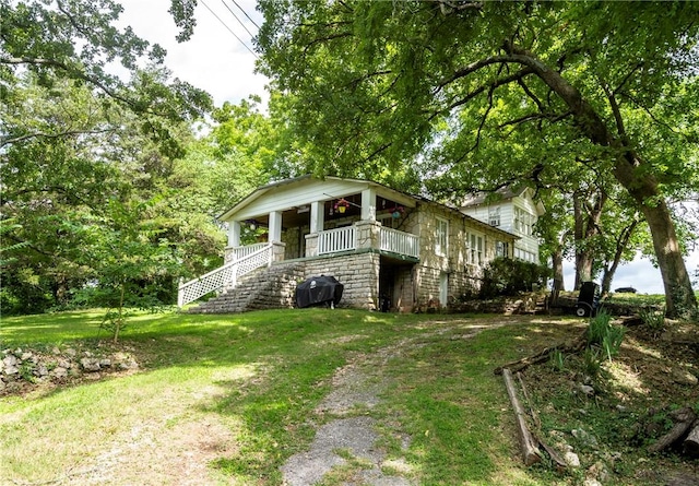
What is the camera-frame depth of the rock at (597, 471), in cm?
415.6
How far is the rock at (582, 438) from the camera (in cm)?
473.0
